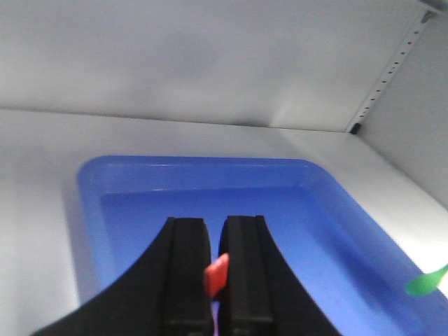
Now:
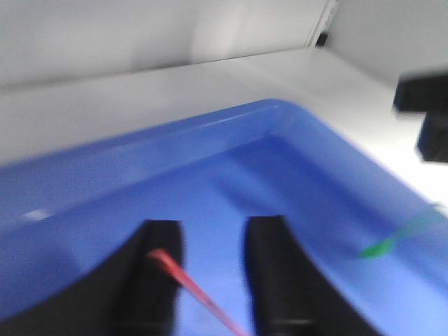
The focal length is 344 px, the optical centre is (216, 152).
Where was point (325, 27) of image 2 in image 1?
[359, 120]
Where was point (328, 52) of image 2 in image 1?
[359, 140]
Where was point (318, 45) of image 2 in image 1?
[351, 132]
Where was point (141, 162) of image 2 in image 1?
[204, 176]
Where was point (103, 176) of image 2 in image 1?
[180, 179]
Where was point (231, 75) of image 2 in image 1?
[276, 138]
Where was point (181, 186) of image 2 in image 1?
[227, 200]
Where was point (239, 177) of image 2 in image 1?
[267, 206]
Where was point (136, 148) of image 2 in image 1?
[204, 167]
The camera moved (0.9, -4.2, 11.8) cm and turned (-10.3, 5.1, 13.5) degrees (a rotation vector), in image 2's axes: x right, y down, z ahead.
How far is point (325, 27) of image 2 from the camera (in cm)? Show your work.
In image 1: (359, 120)
Lens distortion: small
With the camera's turn undone = (359, 120) rotated by (10.3, -5.1, -13.5) degrees = (311, 29)
Disparity in x = 311 - 325 = -14 px
Pixels from centre = 311 - 216 = 95 px
Depth = (focal length * move right - pixels from centre * move ahead) / disparity = (344 * 0.9 - 95 * 11.8) / (-14) = (309.6 - 1121) / (-14) = -811.4 / (-14) = 58.0 cm
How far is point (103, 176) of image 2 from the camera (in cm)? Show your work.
In image 1: (180, 179)
Lens distortion: small
With the camera's turn undone = (180, 179) rotated by (10.3, -5.1, -13.5) degrees = (149, 129)
Disparity in y = 129 - 176 = -47 px
Pixels from centre = 129 - 152 = -23 px
Depth = (focal length * move down - pixels from centre * move ahead) / disparity = (344 * (-4.2) - (-23) * 11.8) / (-47) = (-1444.8 - (-271.4)) / (-47) = -1173.4 / (-47) = 25.0 cm
